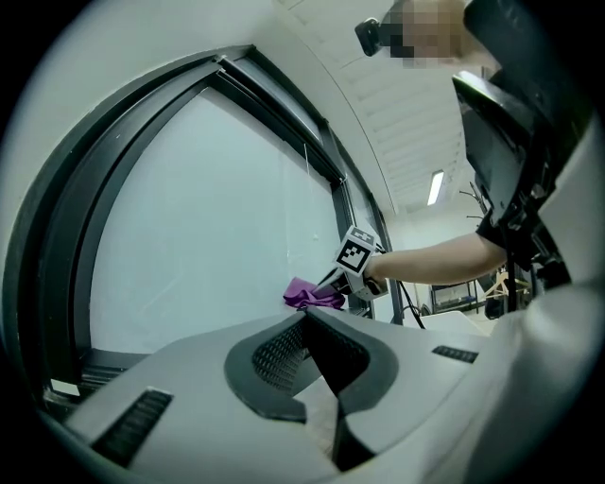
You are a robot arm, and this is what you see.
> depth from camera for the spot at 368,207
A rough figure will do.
216 cm
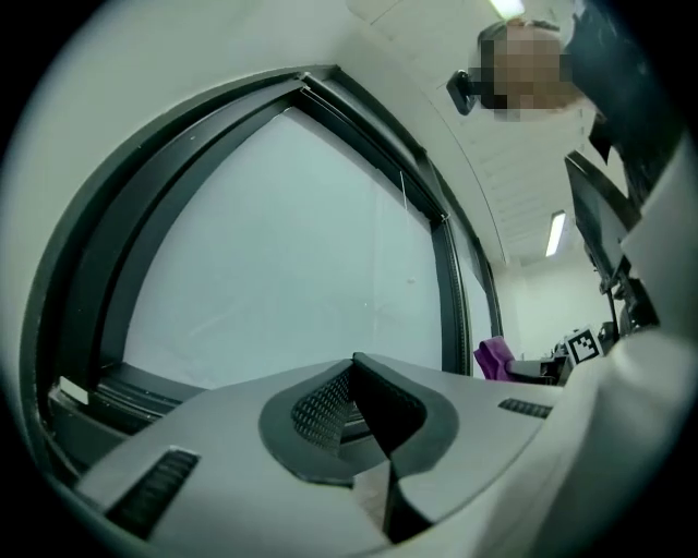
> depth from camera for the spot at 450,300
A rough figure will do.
59 cm
